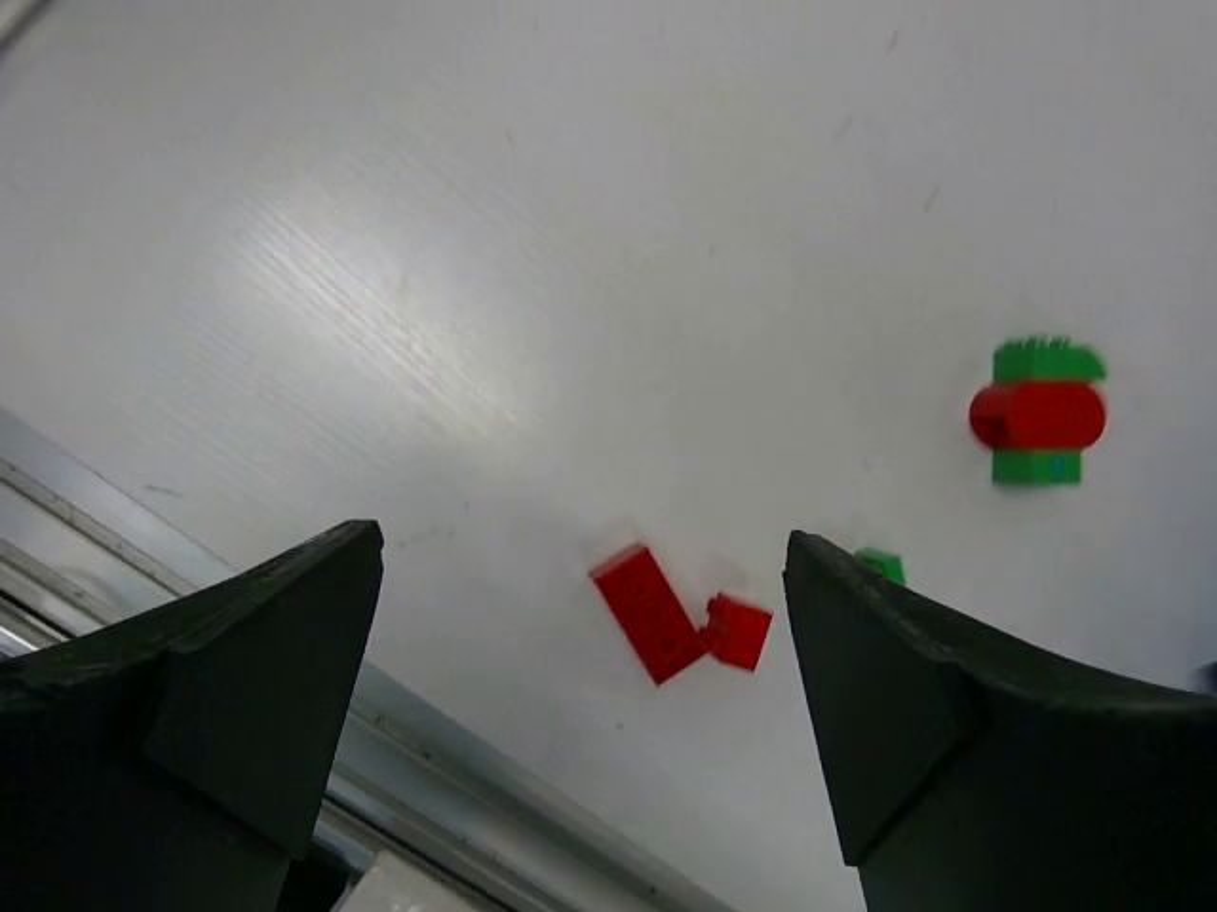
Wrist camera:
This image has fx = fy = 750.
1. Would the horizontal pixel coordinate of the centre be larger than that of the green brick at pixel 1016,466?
No.
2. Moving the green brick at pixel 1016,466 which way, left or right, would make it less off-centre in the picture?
Left.
